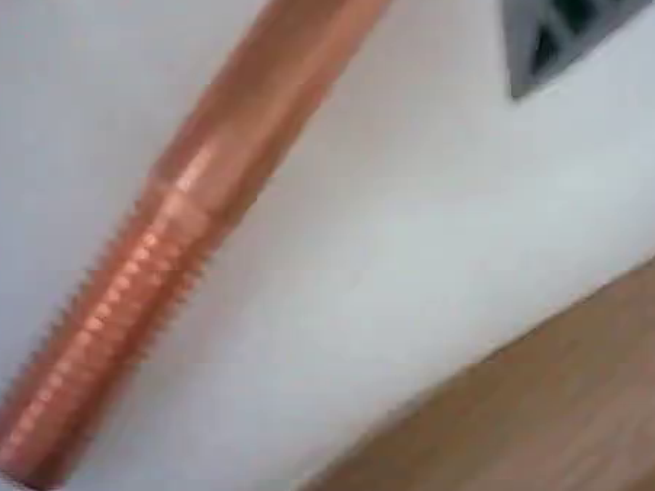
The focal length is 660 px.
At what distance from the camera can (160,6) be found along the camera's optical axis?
0.12 meters

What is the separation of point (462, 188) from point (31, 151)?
0.08 meters

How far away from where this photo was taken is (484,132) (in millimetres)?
127

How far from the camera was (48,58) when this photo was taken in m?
0.12

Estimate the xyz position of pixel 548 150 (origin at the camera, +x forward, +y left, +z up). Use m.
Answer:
(0.128, -0.041, 0.018)

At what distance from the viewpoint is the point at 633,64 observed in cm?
12.4

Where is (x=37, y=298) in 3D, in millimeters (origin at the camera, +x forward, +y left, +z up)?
(133, 60, -11)

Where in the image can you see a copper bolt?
[238, 153]

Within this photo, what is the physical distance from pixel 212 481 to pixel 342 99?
3.39 inches

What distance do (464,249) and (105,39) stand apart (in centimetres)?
8.0

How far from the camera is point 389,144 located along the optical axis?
0.13 metres

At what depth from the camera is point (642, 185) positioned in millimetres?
130

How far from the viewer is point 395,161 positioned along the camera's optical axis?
128mm

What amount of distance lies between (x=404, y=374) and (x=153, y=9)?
0.286 feet

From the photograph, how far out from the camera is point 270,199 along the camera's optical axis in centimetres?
12.9
